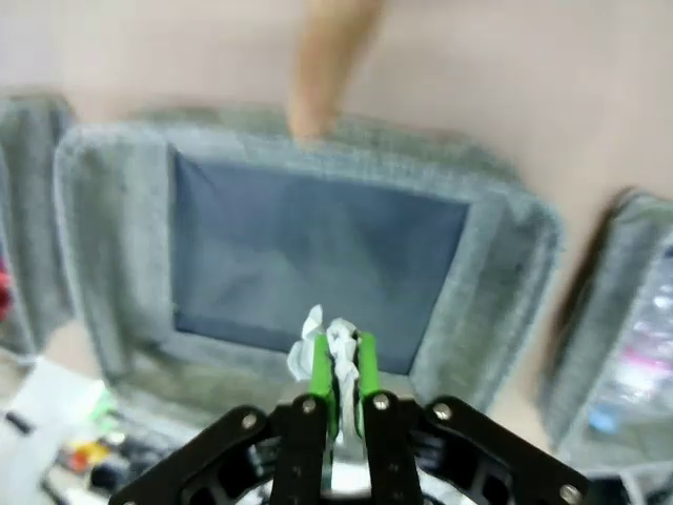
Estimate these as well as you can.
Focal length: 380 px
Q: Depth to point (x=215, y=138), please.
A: 164 millimeters
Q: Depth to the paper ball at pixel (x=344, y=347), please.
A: 136 millimeters
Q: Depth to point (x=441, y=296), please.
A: 273 millimeters
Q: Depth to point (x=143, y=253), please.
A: 277 millimeters
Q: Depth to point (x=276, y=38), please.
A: 217 millimeters
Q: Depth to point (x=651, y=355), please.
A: 230 millimeters
